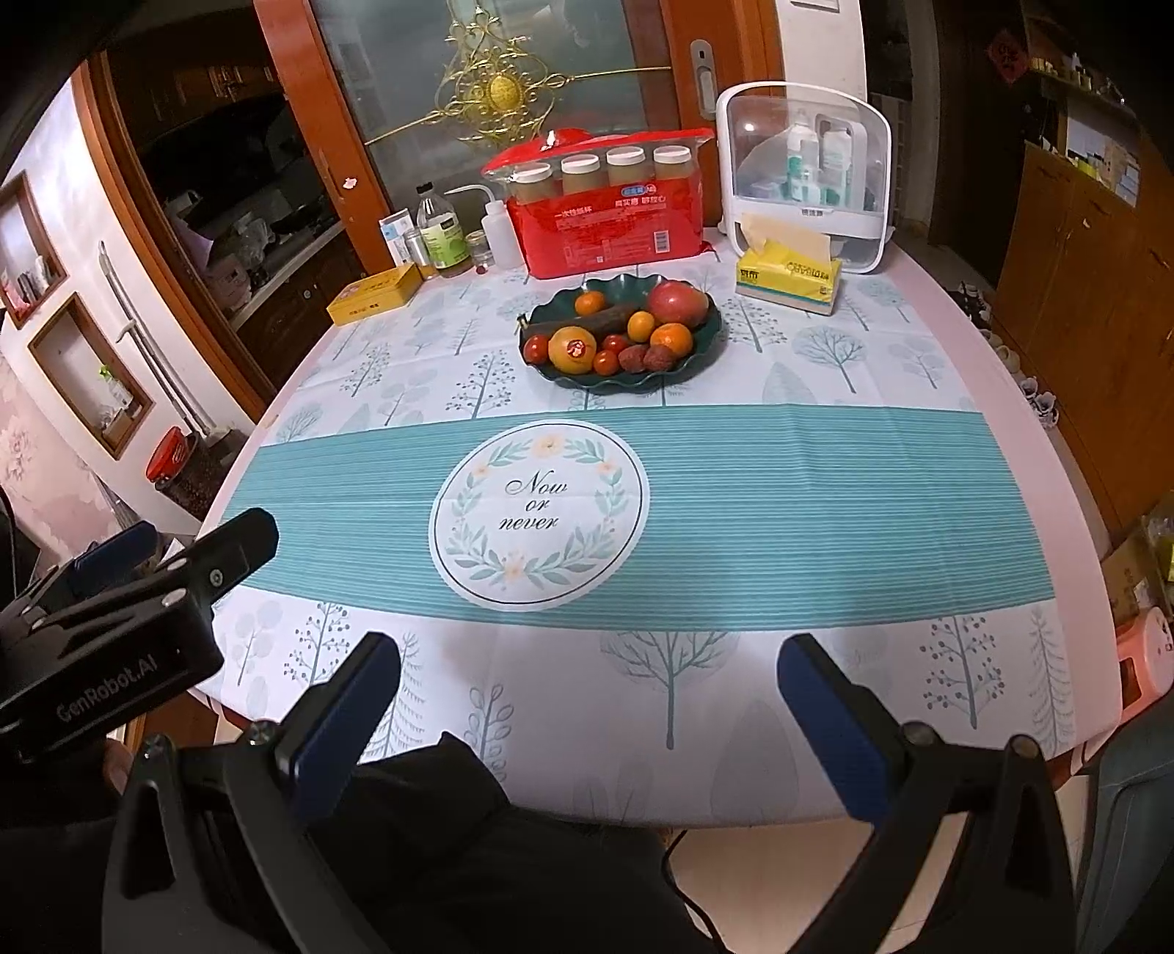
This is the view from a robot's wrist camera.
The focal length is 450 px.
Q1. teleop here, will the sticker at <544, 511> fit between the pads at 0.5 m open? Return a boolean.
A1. True

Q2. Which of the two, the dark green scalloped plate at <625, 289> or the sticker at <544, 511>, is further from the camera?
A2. The dark green scalloped plate.

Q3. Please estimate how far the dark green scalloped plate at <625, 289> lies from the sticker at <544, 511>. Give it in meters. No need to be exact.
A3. 0.36 m.

